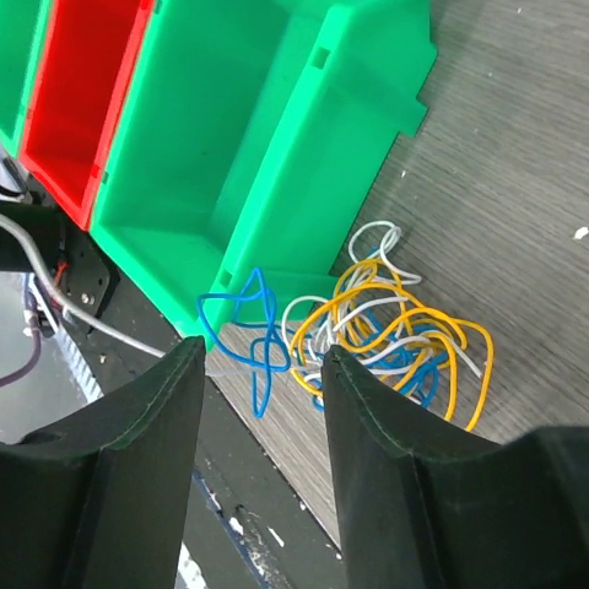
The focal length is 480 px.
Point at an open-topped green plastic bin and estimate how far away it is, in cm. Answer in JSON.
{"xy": [266, 107], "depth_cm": 28.1}
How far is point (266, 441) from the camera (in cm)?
28.3
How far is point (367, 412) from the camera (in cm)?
9.0
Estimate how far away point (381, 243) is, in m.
0.221
